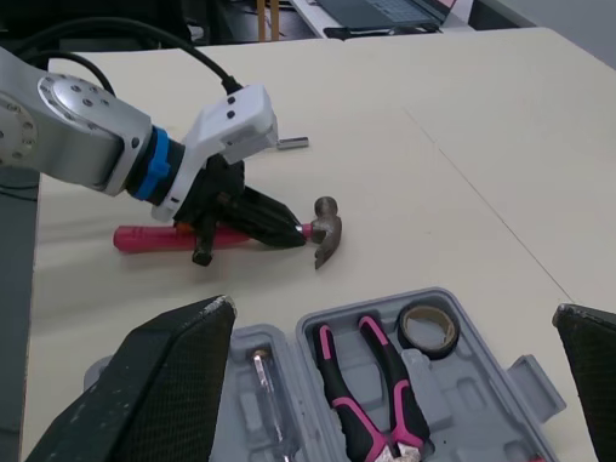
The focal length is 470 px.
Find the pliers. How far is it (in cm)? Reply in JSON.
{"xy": [392, 455], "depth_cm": 26.9}
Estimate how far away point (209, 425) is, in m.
0.084
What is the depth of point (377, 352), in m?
0.310
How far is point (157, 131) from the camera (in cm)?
32.5
